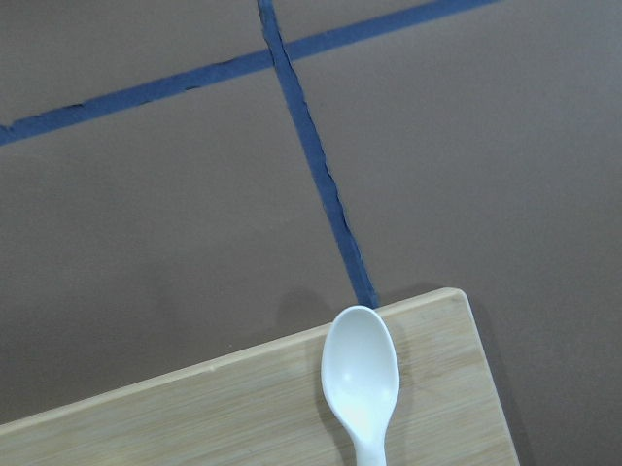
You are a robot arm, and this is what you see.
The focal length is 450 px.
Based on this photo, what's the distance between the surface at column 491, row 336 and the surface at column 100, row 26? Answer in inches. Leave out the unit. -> 9.8
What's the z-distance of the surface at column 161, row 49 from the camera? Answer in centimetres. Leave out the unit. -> 22.5
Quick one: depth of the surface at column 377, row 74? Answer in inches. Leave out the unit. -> 9.2
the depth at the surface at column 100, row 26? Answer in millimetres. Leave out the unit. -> 223
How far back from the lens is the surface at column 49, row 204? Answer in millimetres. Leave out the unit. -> 213
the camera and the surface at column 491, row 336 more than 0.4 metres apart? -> no
